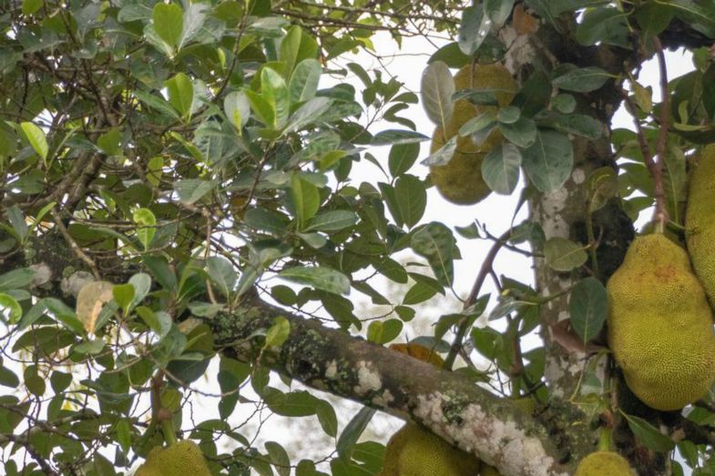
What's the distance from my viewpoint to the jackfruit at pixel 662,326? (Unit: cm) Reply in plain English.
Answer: In camera coordinates, the jackfruit at pixel 662,326 has a depth of 316.5 cm.
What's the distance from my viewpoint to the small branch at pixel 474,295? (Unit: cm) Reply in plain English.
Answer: In camera coordinates, the small branch at pixel 474,295 has a depth of 356.0 cm.
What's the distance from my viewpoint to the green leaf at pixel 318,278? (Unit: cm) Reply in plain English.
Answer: In camera coordinates, the green leaf at pixel 318,278 has a depth of 301.0 cm.
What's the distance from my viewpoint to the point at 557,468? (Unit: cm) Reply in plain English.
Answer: In camera coordinates, the point at 557,468 has a depth of 326.4 cm.
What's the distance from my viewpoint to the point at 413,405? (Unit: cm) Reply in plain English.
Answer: In camera coordinates, the point at 413,405 has a depth of 333.3 cm.
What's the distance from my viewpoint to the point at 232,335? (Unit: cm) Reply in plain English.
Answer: In camera coordinates, the point at 232,335 has a depth of 338.4 cm.
